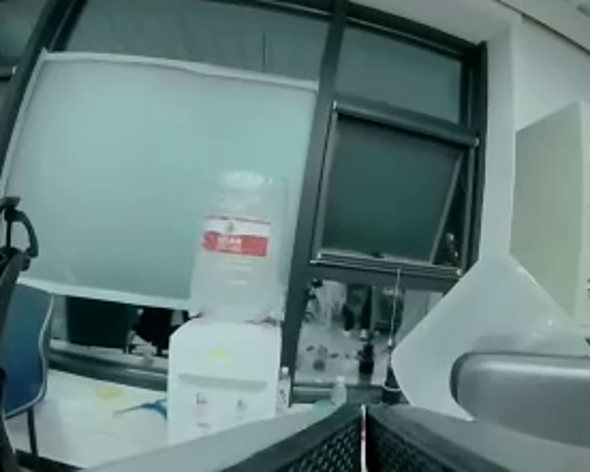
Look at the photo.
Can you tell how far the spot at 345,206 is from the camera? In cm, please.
175.7 cm
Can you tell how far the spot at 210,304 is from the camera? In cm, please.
92.7 cm
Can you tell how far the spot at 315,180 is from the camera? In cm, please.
152.6 cm
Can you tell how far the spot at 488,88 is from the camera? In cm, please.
161.4 cm
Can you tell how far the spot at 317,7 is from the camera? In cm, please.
170.5 cm
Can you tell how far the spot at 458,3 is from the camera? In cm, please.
143.4 cm
